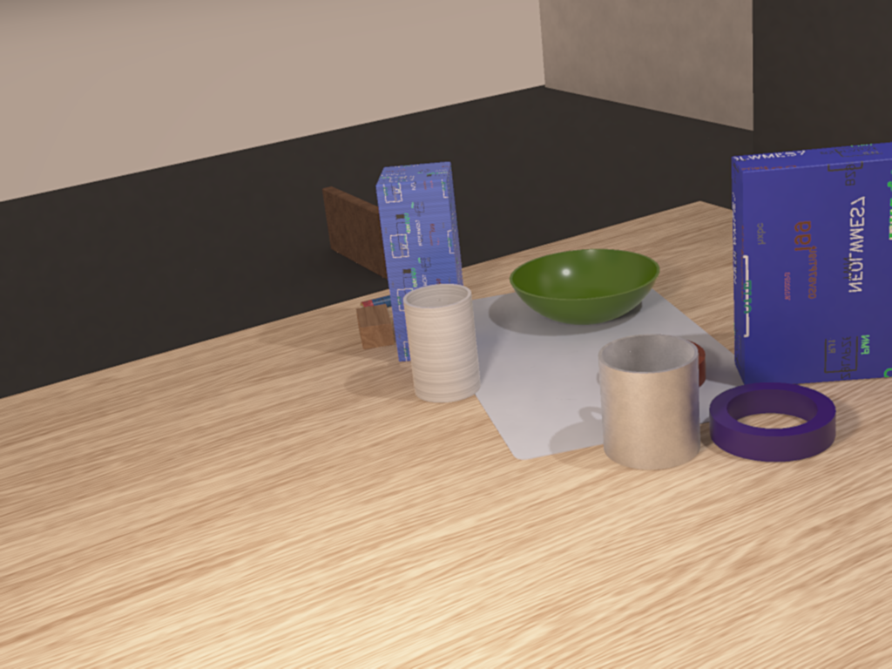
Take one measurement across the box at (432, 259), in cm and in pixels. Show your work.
Real span ≈ 7.5 cm
Edges: (387, 265), (459, 257)
Span in pixels = sqrt((459 - 387)^2 + (265 - 257)^2) = 72 px
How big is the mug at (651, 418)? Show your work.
Real span ≈ 12.0 cm
Edges: (646, 334), (654, 468)
Span in pixels = sqrt((654 - 646)^2 + (468 - 334)^2) = 134 px
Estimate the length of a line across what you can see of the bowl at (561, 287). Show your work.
Real span ≈ 16.0 cm
Edges: (512, 287), (652, 287)
Span in pixels = 652 - 512 = 140 px
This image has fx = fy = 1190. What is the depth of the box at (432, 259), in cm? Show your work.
Distance = focal length * real span / span in pixels = 1190 * 7.5 / 72 = 124.0 cm
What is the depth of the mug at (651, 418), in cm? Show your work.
Distance = focal length * real span / span in pixels = 1190 * 12.0 / 134 = 106.6 cm
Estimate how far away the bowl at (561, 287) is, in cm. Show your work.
Distance = focal length * real span / span in pixels = 1190 * 16.0 / 140 = 136.0 cm
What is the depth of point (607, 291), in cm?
137.2
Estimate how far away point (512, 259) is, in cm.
154.2
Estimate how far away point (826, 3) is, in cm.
153.7
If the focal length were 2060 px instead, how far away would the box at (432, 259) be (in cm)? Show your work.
Distance = focal length * real span / span in pixels = 2060 * 7.5 / 72 = 214.6 cm
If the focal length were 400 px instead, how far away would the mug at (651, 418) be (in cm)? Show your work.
Distance = focal length * real span / span in pixels = 400 * 12.0 / 134 = 35.8 cm
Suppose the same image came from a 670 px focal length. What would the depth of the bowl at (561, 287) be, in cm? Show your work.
Distance = focal length * real span / span in pixels = 670 * 16.0 / 140 = 76.6 cm
